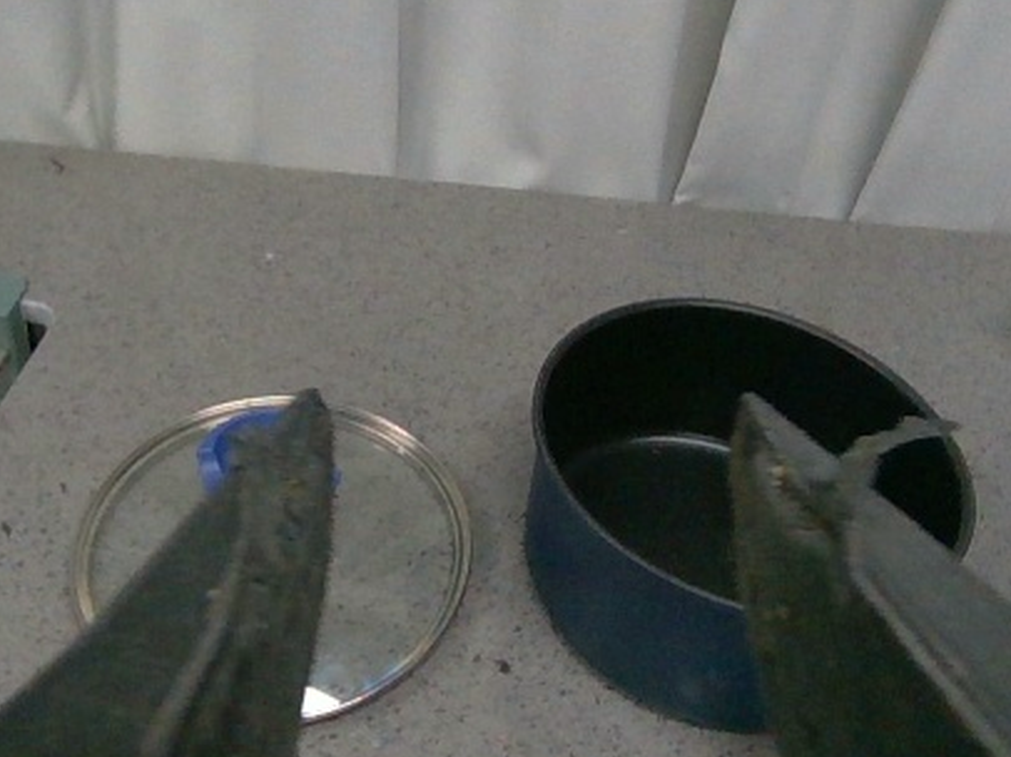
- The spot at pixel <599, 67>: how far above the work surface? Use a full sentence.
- Relative to the work surface, the height of the spot at pixel <599, 67> is 10.3 centimeters.
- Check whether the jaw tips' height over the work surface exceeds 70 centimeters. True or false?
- False.
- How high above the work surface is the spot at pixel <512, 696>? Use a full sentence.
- The spot at pixel <512, 696> is 0.0 centimeters above the work surface.
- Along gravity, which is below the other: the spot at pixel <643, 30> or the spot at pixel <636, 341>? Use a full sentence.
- Of the spot at pixel <643, 30> and the spot at pixel <636, 341>, the spot at pixel <636, 341> is lower.
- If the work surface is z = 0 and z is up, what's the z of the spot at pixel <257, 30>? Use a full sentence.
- Measured up from the work surface, the spot at pixel <257, 30> is at 10.8 centimeters.
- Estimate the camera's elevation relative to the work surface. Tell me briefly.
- The lens's height over the work surface is 35.8 centimeters.
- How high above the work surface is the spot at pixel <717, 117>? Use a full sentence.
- Relative to the work surface, the height of the spot at pixel <717, 117> is 7.7 centimeters.
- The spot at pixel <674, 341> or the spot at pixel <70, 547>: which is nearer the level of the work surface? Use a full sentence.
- Of the spot at pixel <674, 341> and the spot at pixel <70, 547>, the spot at pixel <70, 547> is lower.
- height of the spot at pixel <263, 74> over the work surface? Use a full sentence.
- The spot at pixel <263, 74> is 7.8 centimeters above the work surface.
